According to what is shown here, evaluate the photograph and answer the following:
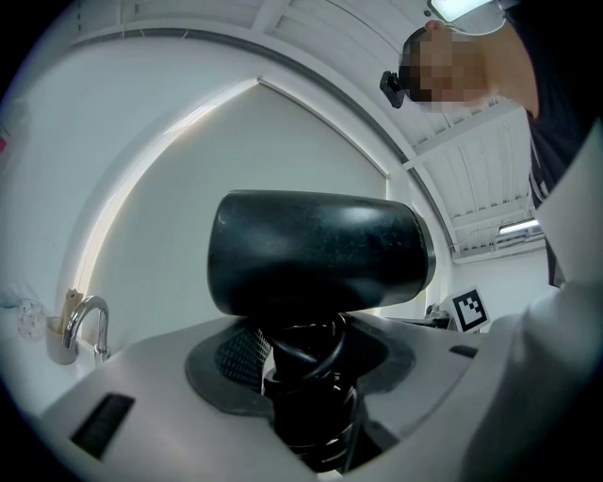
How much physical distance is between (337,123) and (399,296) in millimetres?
1535

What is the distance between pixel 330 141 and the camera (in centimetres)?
104.4

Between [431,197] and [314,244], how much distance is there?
2815 millimetres

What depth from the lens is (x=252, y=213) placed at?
2.89 inches

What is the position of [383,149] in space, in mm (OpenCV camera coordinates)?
(853, -954, 1205)

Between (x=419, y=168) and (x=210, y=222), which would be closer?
(x=210, y=222)

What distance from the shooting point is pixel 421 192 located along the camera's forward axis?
1.664 m

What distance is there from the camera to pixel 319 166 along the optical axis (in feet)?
2.964

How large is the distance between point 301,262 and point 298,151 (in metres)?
0.964

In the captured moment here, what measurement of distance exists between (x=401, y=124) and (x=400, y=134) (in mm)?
211

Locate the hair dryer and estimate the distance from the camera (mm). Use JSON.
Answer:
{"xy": [317, 265], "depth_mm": 72}

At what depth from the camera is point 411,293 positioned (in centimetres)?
8.3

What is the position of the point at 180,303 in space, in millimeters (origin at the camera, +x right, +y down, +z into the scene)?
(-442, 229, 400)

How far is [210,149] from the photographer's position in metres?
0.550

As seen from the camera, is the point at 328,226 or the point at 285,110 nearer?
the point at 328,226

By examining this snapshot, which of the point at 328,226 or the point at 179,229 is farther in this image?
the point at 179,229

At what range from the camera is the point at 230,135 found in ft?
2.012

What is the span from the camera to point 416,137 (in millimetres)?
1181
